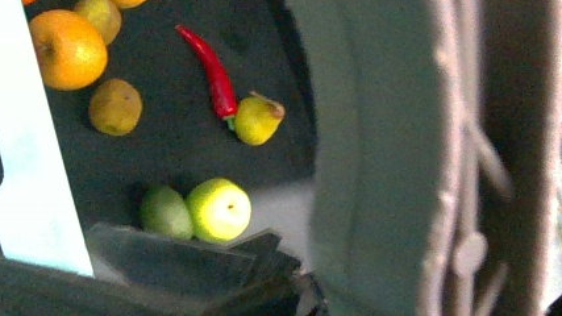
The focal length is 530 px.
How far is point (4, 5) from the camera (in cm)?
19.2
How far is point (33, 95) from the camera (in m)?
0.20
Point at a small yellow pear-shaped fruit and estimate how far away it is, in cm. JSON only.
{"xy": [261, 119], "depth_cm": 72.9}
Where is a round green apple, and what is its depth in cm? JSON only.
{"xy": [219, 210], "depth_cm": 60.6}
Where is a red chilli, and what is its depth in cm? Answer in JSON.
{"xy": [211, 71], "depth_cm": 73.8}
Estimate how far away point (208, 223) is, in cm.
60.5
